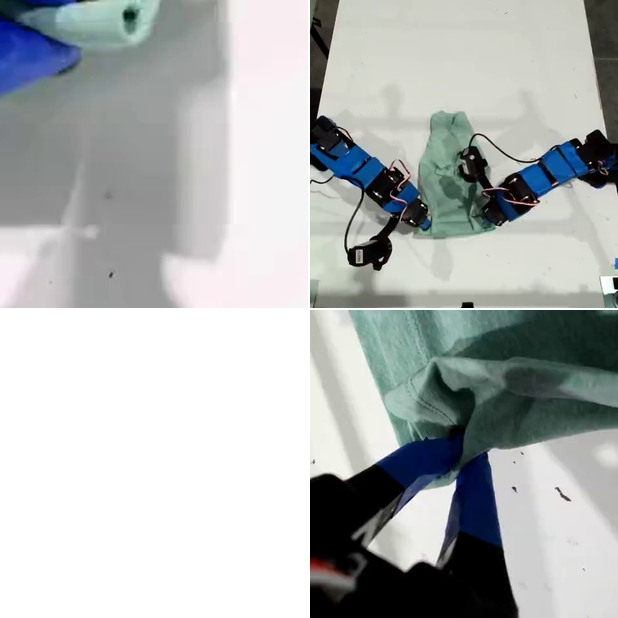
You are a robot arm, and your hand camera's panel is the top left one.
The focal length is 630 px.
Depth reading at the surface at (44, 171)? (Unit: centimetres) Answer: approx. 13.9 cm
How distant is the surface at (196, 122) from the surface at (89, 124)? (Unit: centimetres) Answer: approx. 2.5 cm
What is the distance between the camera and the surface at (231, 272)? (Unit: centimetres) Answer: approx. 12.0 cm
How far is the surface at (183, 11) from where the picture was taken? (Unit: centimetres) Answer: approx. 13.1 cm
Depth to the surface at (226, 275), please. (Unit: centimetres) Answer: approx. 12.1 cm
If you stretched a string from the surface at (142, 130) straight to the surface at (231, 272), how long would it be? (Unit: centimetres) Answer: approx. 3.3 cm
